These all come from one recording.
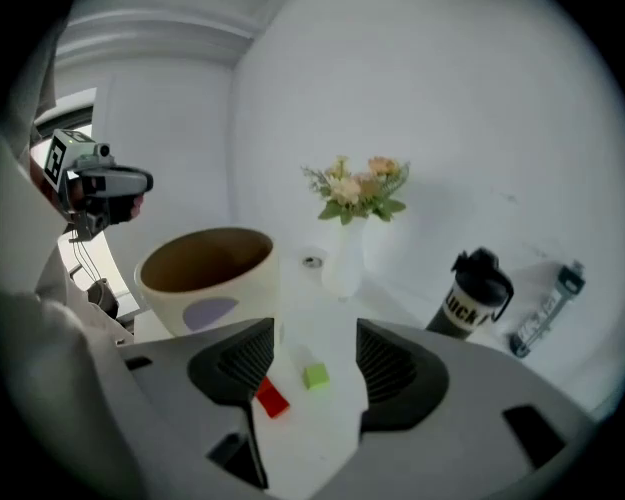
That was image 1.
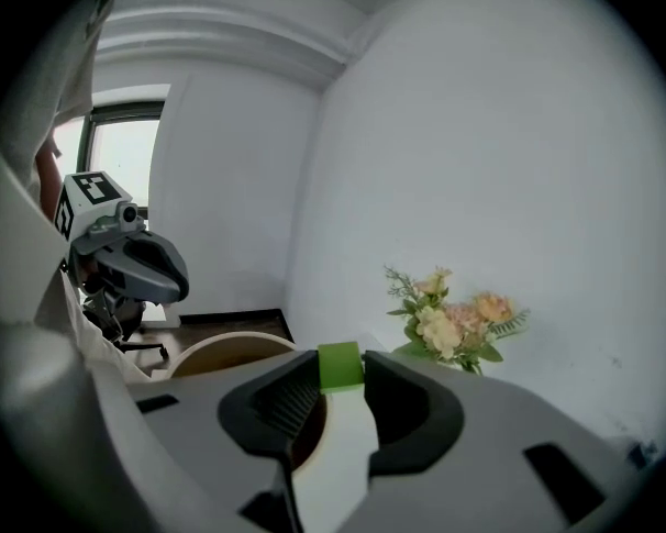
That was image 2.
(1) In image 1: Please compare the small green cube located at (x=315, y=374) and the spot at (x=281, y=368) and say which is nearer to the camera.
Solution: small green cube located at (x=315, y=374)
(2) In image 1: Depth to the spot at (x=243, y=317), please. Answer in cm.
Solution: 13.8
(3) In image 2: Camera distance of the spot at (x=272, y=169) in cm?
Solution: 103.5
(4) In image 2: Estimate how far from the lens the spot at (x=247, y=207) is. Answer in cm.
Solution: 107.3
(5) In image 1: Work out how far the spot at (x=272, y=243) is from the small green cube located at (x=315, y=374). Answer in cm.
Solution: 19.1
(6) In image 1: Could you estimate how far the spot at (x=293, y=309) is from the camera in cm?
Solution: 31.9
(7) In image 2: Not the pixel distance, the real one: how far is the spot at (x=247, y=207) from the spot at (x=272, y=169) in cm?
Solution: 31.1
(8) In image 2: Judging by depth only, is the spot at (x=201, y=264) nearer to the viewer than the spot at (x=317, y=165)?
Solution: No
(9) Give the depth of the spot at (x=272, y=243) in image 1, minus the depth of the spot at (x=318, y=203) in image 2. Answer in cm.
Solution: -70.5
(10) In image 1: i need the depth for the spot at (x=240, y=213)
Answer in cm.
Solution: 103.4
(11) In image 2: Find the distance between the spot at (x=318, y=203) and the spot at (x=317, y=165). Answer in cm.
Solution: 27.6
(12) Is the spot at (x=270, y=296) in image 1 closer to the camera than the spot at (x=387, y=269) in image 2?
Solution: Yes
